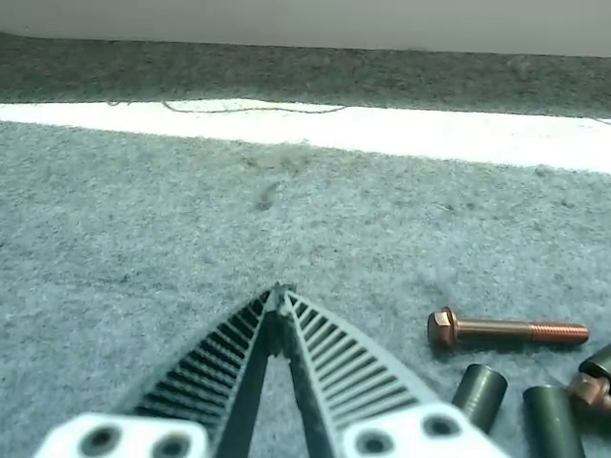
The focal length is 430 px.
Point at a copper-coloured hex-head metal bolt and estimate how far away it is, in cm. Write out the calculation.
Location: (446, 329)
Edge pixels: (428, 327), (585, 327)
Apparent span = 585 − 428 = 157 px
True span ≈ 7.6 cm
Depth = focal length × true span ÷ apparent span = 430 × 7.6 ÷ 157 = 20.8 cm
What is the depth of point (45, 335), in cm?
22.2
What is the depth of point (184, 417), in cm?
7.9
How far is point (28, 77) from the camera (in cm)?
40.4
